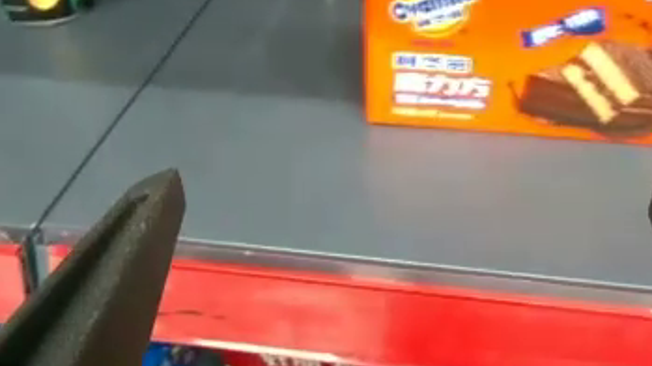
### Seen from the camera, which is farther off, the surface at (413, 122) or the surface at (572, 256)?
The surface at (413, 122) lies farther out.

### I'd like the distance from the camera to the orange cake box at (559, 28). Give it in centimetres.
The depth is 27.8 cm.

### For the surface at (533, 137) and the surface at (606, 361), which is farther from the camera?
The surface at (533, 137), by depth.

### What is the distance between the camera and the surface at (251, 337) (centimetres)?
27.6 cm from the camera.

